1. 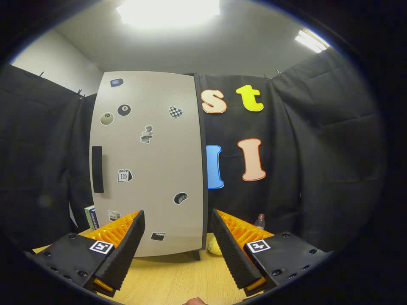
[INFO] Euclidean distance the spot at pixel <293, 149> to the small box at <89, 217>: 1269 mm
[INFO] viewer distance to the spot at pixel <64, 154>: 648 mm
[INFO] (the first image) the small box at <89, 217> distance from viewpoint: 403 mm
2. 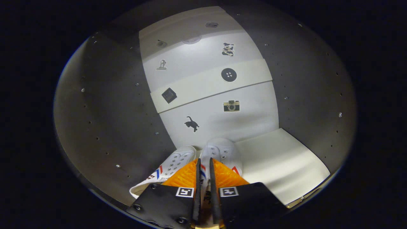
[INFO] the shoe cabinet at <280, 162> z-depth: 148 mm
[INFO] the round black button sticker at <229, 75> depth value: 235 mm
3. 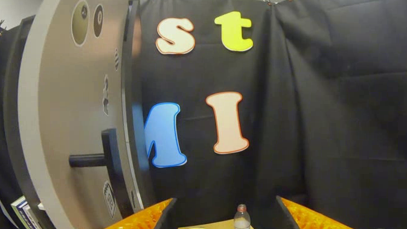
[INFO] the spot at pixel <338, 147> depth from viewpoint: 668 mm
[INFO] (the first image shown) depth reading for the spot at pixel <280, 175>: 828 mm
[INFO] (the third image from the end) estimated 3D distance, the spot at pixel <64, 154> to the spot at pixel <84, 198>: 422 mm
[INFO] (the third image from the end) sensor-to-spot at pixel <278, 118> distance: 886 mm
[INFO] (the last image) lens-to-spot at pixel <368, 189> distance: 518 mm
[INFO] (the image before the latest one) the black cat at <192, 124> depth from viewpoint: 283 mm
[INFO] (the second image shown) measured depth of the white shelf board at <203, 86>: 250 mm
